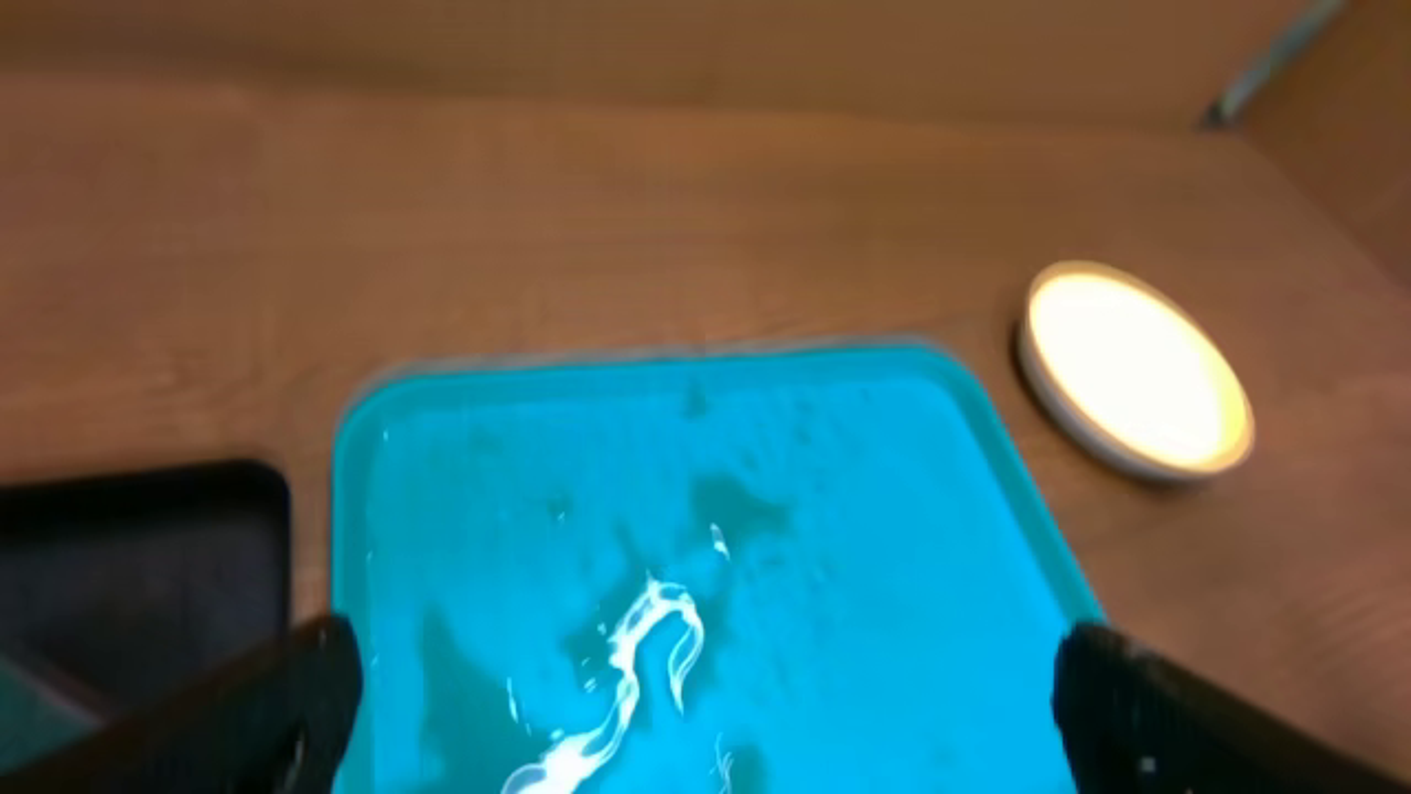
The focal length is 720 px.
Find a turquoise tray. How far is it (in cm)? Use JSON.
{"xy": [708, 581], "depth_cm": 38.6}
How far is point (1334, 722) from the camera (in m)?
0.439
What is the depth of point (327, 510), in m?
0.356
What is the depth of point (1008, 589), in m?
0.431
